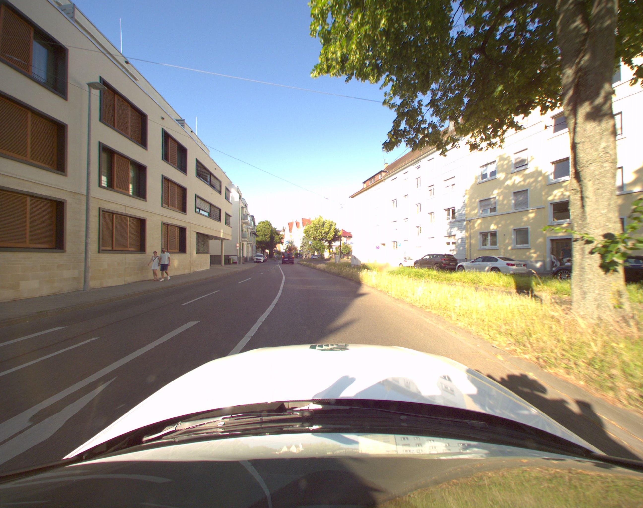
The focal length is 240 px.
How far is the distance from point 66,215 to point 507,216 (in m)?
27.3

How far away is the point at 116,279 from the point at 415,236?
95.7ft

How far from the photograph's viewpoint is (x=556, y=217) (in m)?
18.1

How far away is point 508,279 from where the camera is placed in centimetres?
1042

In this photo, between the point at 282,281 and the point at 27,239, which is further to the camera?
the point at 282,281

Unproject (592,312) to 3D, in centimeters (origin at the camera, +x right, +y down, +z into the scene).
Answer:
(423, 95, 383)

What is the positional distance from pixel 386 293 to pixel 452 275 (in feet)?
22.2

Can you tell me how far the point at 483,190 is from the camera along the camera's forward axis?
21.9 m

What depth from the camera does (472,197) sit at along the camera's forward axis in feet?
75.2

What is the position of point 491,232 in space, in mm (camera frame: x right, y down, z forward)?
(14644, -1726, 21357)

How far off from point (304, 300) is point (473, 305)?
16.3 ft

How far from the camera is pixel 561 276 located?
12.7 m

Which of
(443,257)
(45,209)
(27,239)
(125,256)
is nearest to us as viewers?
(27,239)

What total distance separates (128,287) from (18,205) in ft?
15.7

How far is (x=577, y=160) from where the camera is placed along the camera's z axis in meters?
3.91

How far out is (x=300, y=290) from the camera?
1035 cm

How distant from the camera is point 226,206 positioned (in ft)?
95.0

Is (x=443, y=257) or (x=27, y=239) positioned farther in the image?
(x=443, y=257)

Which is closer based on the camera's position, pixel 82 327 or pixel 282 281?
pixel 82 327

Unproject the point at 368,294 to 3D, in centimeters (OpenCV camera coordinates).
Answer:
(155, 154, 890)

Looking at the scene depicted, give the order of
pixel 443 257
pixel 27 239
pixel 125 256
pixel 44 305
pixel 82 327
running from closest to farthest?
pixel 82 327, pixel 44 305, pixel 27 239, pixel 125 256, pixel 443 257

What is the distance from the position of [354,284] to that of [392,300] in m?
4.10

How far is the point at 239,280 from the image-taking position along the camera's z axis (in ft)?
51.3
